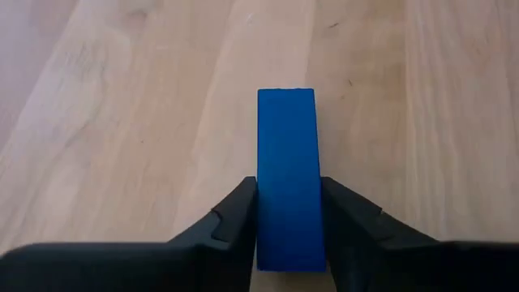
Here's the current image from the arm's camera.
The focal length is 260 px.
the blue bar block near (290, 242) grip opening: 2.3cm
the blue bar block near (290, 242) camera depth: 9.1cm
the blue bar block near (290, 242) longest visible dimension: 6.8cm
